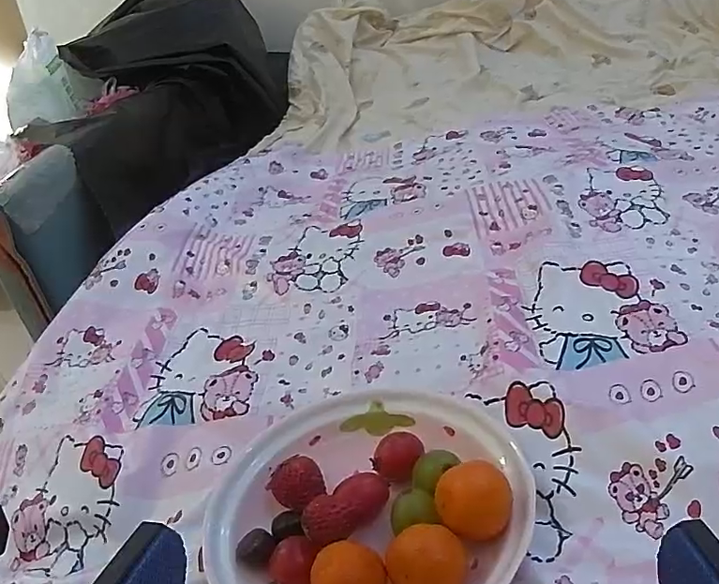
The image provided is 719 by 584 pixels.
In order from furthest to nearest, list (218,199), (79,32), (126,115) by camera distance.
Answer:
(79,32) → (126,115) → (218,199)

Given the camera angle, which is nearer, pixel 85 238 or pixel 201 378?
pixel 201 378

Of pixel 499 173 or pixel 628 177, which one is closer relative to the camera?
pixel 628 177

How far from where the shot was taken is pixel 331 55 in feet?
4.449

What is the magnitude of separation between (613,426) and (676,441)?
0.041 meters

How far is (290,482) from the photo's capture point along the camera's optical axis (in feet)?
1.119

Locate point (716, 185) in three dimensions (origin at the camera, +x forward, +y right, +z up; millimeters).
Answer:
(529, 377, 126)

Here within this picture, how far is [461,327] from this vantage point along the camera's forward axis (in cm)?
45.0

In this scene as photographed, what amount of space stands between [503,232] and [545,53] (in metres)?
0.845

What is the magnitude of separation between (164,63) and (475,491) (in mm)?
1151

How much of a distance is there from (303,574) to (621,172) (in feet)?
1.735

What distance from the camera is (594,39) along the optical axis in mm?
1157

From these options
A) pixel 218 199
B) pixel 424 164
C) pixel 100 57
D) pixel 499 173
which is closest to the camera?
pixel 499 173

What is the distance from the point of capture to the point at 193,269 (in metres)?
0.614

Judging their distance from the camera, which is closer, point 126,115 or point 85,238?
point 85,238

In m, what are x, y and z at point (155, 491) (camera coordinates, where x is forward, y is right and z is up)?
(0.384, -0.152, -0.140)

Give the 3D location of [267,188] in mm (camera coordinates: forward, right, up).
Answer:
(793, -129, 145)

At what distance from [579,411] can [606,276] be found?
0.513 feet

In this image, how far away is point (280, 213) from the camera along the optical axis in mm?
725

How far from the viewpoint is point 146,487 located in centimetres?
38.5

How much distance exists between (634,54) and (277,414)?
1.100 metres

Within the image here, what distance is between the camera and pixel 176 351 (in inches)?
20.25

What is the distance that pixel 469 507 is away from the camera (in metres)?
0.284
